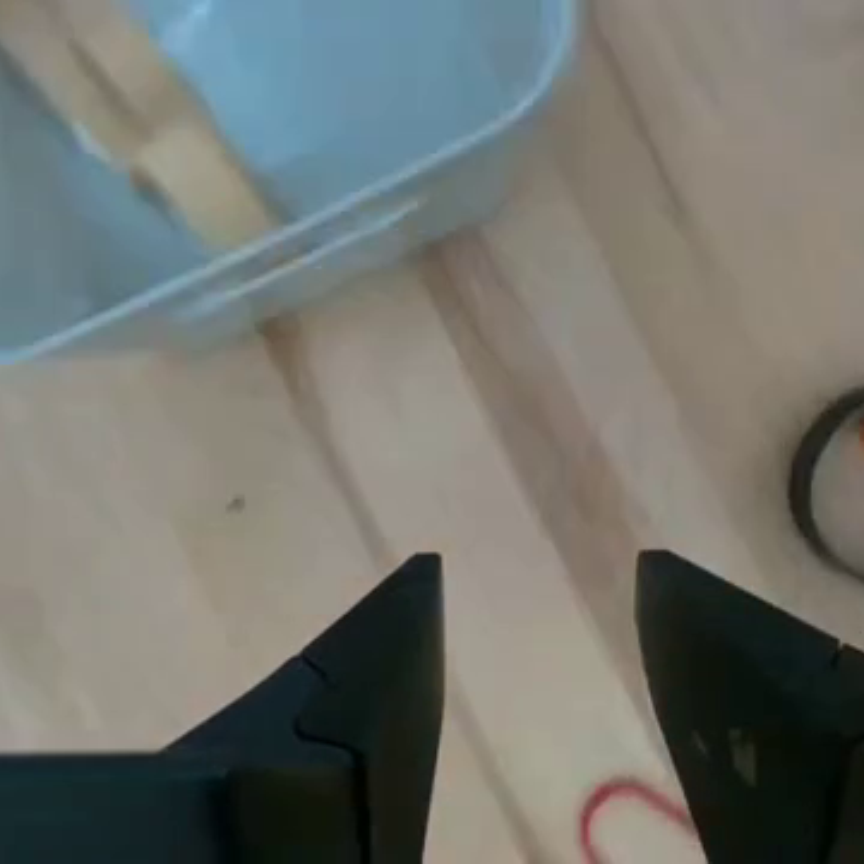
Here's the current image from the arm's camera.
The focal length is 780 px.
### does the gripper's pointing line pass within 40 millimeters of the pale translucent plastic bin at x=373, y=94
No

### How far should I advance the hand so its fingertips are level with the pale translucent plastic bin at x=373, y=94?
~0.130 meters

